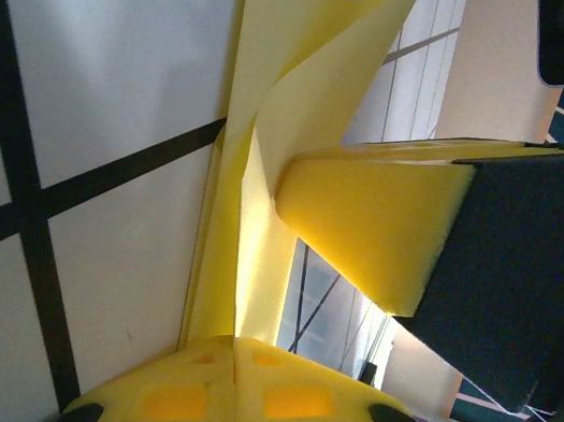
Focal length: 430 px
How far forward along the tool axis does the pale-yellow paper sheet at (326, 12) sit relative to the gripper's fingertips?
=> About 43 mm along the axis.
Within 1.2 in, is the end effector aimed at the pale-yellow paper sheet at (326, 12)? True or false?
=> False
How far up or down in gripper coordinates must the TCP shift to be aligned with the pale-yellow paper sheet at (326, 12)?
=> The gripper should go 68 mm up.
